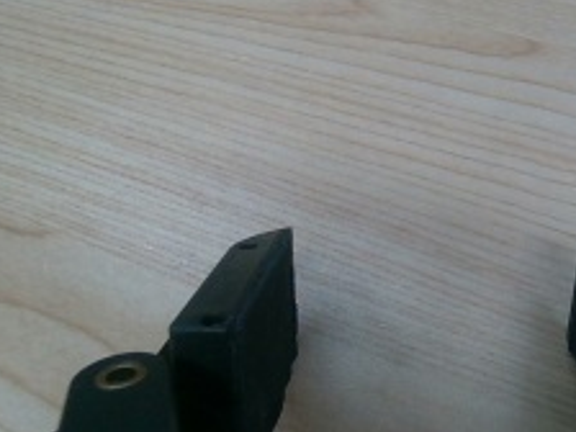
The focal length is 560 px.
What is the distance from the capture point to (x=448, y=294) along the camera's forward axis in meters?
0.111

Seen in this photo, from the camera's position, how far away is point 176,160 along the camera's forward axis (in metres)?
0.141

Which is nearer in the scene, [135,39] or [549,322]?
[549,322]

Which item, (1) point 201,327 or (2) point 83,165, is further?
(2) point 83,165

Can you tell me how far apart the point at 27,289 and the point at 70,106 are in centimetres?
5.2

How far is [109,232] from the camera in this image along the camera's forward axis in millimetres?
132

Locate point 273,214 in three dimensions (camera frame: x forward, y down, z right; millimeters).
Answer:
(128, 0, -3)

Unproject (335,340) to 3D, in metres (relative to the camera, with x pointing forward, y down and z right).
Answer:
(0.110, 0.025, 0.010)

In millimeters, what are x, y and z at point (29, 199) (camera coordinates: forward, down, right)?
(141, -4, -59)

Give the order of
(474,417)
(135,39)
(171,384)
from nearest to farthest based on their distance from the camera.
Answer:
1. (171,384)
2. (474,417)
3. (135,39)

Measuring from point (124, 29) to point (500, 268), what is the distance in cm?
12.4

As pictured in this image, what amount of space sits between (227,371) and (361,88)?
0.097 metres

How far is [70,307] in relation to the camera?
0.405 feet

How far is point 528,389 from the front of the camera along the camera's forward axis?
0.098m

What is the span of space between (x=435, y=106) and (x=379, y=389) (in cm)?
7.3

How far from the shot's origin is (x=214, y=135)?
5.66 inches

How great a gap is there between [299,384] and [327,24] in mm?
102

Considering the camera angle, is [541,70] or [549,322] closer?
[549,322]

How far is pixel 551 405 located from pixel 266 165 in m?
0.082

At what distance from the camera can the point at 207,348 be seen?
6.6 centimetres

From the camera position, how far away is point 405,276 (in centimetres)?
11.5

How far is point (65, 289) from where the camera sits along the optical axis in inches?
4.96

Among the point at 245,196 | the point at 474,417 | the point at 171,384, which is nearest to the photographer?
the point at 171,384
